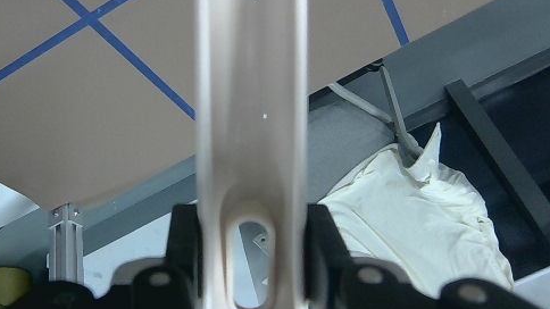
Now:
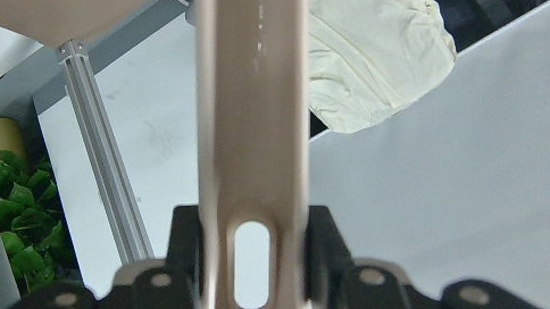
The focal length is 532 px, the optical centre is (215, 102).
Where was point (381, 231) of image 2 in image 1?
out of view
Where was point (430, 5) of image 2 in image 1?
[482, 221]
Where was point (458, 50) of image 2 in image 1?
[516, 278]
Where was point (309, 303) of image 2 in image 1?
moved
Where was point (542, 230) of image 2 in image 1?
out of view
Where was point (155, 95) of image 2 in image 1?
hidden
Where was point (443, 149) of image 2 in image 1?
out of view
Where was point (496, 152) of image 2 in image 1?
out of view
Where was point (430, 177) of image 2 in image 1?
out of view
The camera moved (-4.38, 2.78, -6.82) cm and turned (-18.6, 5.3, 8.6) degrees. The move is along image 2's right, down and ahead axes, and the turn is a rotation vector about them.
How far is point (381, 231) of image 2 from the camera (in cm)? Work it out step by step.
Match in image 1: out of view, so can't triangulate
Depth by eye ≈ 163.1 cm
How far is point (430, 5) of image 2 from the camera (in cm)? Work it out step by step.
Match in image 1: (482, 221)
Lens distortion: small
Corrected for the turn = (482, 221) rotated by (18.6, -5.3, -8.6) degrees = (422, 10)
Shift in x = 422 - 430 = -8 px, too small to triangulate
Depth by eye ≈ 147.4 cm
